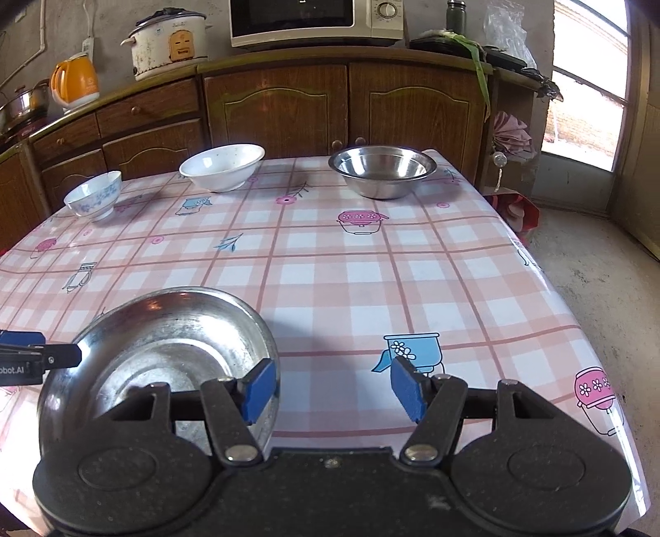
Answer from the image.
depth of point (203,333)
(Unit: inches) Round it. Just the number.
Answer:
9
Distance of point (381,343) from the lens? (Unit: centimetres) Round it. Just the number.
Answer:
25
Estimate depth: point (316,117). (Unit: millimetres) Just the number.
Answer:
695
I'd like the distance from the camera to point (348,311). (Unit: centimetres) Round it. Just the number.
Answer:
27
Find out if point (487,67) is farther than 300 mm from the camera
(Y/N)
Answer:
Y.
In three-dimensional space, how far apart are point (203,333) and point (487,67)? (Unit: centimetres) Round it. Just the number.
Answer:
84
